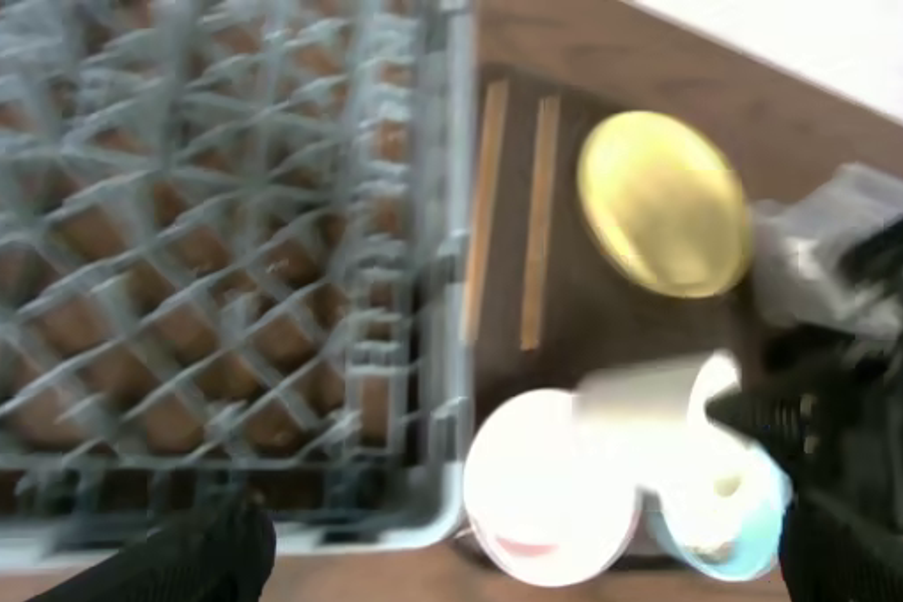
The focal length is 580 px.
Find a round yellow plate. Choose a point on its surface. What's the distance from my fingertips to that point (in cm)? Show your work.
Where the fingertips would meet: at (513, 522), depth ≈ 9.5 cm
Round yellow plate: at (659, 183), depth ≈ 54.7 cm
Ahead = object depth − fingertip depth = 54.7 − 9.5 = 45.2 cm
Right of the fingertips ≈ 13.4 cm
Down from the fingertips ≈ -16.3 cm
Straight-line distance = √(ahead² + right² + down²) = √(45.2² + 13.4² + (-16.3)²) = 49.9 cm
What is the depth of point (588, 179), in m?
0.494
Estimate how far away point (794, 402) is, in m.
0.287
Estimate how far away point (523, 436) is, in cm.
40.1
